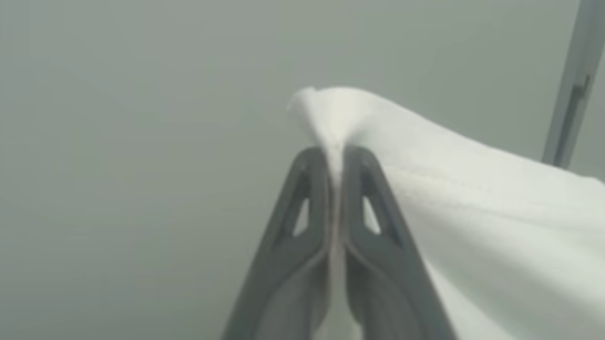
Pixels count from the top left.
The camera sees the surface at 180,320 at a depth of 43.6 cm.
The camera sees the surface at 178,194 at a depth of 36.4 cm.
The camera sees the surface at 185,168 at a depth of 35.6 cm.
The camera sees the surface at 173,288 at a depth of 40.7 cm.
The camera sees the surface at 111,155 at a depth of 33.4 cm.
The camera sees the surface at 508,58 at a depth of 41.0 cm.
